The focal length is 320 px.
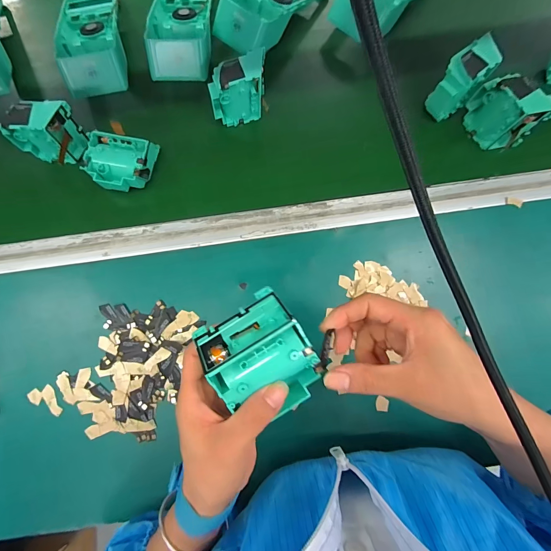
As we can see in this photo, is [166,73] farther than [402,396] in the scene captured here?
Yes

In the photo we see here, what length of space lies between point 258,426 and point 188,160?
15.72 inches

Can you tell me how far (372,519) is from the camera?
0.24 metres

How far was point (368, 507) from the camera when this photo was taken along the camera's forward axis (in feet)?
0.82

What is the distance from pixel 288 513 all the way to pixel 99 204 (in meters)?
0.43

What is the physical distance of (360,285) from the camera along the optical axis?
40.1cm

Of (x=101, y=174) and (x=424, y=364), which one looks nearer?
(x=424, y=364)

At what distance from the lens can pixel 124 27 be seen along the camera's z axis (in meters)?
0.49

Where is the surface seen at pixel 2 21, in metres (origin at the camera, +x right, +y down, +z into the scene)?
(-0.417, -0.387, 0.465)

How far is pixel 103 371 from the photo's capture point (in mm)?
368

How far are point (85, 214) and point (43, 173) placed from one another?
80 millimetres

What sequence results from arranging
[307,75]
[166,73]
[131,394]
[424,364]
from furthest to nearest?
[307,75] → [166,73] → [131,394] → [424,364]

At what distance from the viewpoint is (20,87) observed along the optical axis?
0.45m

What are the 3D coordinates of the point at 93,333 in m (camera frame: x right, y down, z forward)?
(-0.221, 0.071, 0.375)

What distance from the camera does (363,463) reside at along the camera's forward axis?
10.79 inches

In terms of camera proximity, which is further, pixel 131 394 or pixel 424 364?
pixel 131 394

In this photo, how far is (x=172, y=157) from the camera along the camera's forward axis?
47.0 cm

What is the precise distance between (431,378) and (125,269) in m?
0.35

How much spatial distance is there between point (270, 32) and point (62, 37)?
0.937 feet

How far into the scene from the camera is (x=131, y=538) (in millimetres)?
281

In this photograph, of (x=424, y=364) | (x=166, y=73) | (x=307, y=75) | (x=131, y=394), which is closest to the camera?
(x=424, y=364)

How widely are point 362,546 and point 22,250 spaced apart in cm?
47.6

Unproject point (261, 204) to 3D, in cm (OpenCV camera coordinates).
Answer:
(-2.5, -12.0, 53.7)
